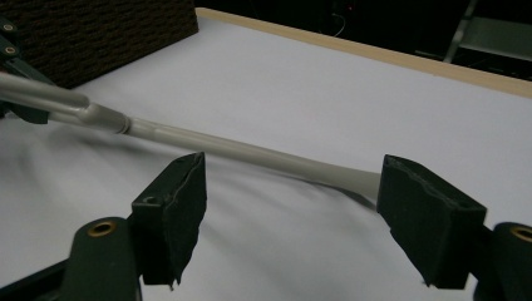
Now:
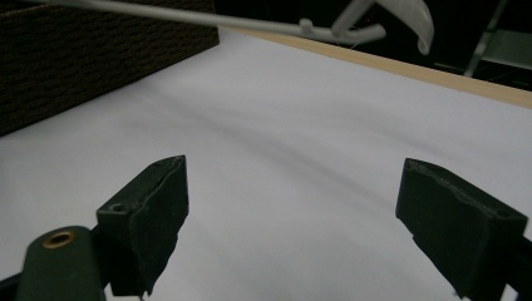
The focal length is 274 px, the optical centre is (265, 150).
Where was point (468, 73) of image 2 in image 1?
[447, 59]
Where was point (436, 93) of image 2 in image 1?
[415, 79]
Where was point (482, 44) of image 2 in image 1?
[459, 31]
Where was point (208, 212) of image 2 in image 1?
hidden
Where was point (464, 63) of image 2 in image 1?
[443, 50]
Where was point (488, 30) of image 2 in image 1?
[465, 18]
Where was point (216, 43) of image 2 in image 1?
[195, 31]
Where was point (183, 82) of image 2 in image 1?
[162, 71]
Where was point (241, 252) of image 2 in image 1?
[224, 242]
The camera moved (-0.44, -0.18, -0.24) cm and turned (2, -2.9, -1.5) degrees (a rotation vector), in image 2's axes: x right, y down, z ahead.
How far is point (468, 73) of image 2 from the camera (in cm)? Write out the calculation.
Match in image 1: (447, 59)
Lens distortion: small
Corrected for the turn = (447, 59) rotated by (-2, 2.9, 1.5) degrees = (468, 72)
Parallax in y = 72 − 73 = -1 px, too small to triangulate
Estimated depth ≈ 137.0 cm
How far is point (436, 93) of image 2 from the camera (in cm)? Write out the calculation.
Match in image 1: (415, 79)
Lens distortion: small
Corrected for the turn = (415, 79) rotated by (-2, 2.9, 1.5) degrees = (434, 91)
Parallax in x = 434 − 436 = -2 px, too small to triangulate
Estimated depth ≈ 35.7 cm
